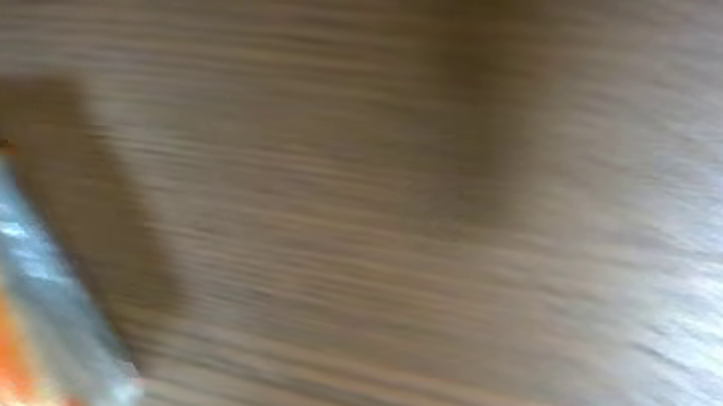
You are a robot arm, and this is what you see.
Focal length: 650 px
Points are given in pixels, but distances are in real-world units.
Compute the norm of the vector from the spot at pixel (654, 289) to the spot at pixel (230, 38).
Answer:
7.9 cm
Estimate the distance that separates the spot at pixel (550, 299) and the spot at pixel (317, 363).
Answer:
5.3 cm
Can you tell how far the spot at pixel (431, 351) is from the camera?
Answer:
13.2 cm
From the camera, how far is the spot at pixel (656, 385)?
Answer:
12.3 cm
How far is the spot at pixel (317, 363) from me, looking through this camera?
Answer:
14.2 cm
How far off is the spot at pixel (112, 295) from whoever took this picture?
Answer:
14.5 cm
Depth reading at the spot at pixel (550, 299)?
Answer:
11.7 cm
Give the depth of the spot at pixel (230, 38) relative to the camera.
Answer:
9.9 cm
